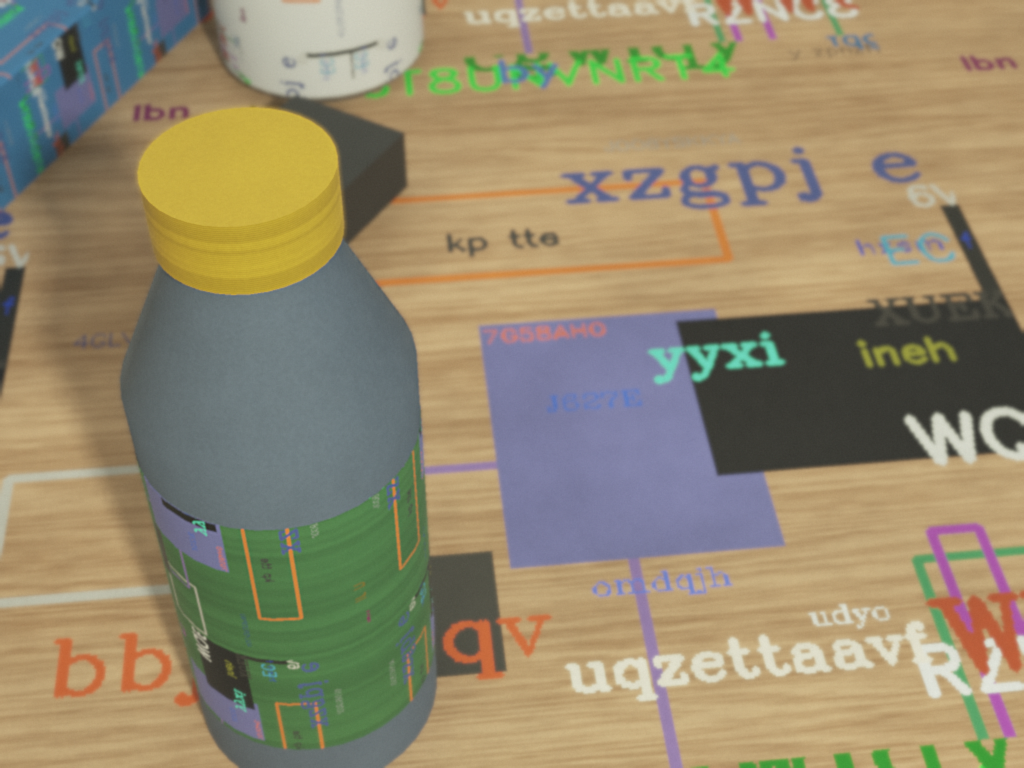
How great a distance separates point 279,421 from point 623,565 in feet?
0.434

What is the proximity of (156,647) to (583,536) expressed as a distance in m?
0.100

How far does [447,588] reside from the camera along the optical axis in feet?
1.126

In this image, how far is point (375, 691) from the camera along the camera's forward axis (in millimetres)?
291

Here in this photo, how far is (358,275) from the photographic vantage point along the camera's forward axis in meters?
0.244

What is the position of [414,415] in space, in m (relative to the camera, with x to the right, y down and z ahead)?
(-0.017, 0.005, 0.258)

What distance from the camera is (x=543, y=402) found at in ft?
1.263

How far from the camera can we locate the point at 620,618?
1.106 feet

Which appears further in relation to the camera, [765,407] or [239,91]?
[239,91]

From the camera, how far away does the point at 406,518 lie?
0.268 meters

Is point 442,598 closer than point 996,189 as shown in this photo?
Yes

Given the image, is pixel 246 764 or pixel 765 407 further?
pixel 765 407

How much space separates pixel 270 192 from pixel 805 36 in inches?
12.87

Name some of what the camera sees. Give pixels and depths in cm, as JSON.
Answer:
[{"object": "bottle", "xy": [281, 449], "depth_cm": 23.8}]

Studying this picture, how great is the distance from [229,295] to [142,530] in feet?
0.466

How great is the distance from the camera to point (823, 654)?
0.330 meters

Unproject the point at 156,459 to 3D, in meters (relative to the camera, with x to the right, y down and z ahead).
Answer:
(-0.058, 0.012, 0.246)

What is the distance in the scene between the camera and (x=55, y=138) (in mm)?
454
